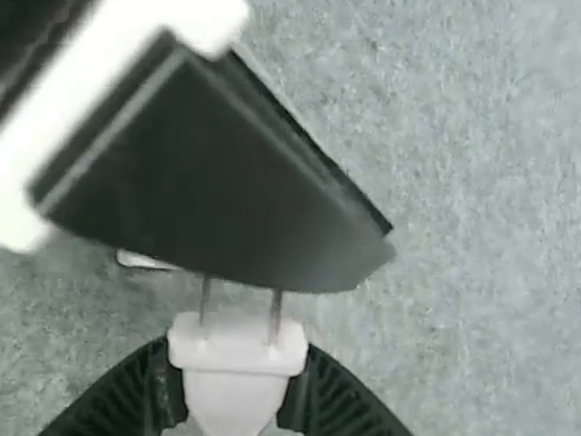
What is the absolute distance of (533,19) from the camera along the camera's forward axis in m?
0.43

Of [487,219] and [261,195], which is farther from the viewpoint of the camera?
[487,219]

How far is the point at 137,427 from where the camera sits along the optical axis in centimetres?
9.4

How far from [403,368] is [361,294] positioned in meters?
0.06

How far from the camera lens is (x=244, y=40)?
0.31 metres

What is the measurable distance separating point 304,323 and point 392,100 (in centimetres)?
14.3

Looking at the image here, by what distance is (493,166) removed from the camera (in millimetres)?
407

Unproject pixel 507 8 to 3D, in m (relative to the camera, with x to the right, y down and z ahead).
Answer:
(0.145, -0.140, 0.420)

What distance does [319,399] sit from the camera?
0.345ft

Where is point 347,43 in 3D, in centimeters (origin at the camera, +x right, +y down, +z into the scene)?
(3.2, -9.8, 34.8)

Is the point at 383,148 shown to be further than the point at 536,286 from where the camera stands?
No

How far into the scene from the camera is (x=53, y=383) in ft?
0.83

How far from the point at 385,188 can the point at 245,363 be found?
0.858ft

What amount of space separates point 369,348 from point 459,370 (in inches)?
2.93

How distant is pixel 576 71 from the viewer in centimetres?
45.8

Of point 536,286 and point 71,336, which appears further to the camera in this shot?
point 536,286

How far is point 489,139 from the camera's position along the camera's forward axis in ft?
1.33
